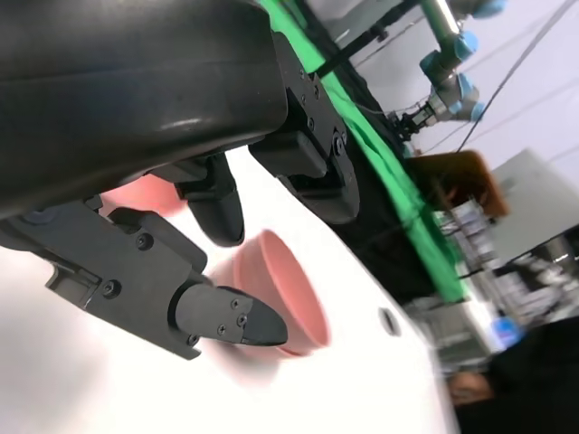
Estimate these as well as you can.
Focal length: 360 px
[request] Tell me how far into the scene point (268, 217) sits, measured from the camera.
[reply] 51.1 cm.
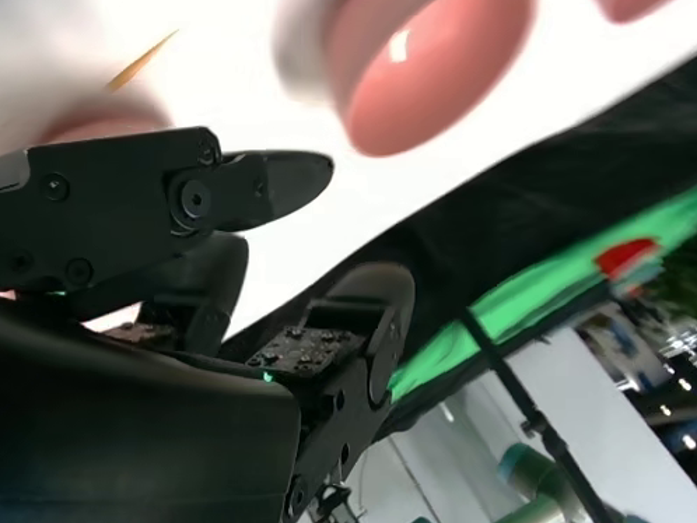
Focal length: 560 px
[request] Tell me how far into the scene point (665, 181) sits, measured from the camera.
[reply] 84.3 cm.
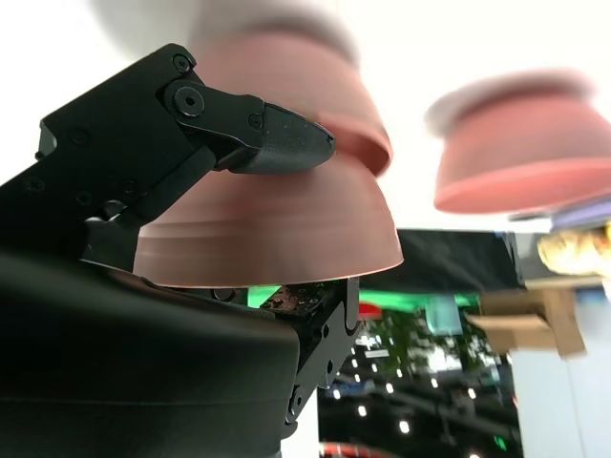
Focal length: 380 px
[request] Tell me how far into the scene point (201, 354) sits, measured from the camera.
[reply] 6.4 cm.
